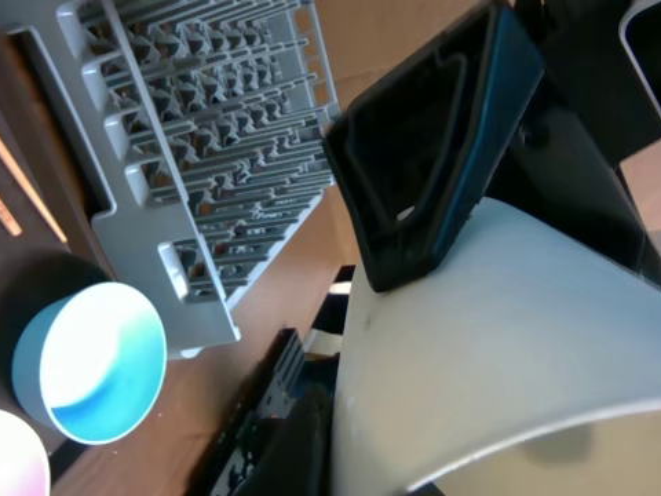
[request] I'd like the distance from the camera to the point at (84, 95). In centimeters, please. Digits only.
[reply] 33.9
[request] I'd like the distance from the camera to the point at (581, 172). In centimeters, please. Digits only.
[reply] 13.4
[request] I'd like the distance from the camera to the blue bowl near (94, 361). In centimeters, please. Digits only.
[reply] 38.0
